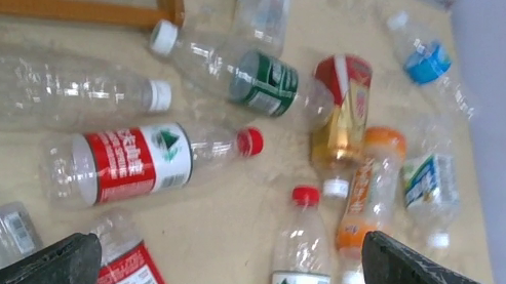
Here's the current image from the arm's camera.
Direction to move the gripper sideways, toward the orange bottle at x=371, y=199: right.
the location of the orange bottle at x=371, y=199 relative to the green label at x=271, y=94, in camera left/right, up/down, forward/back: 0.127 meters to the right, 0.120 meters down and 0.060 meters forward
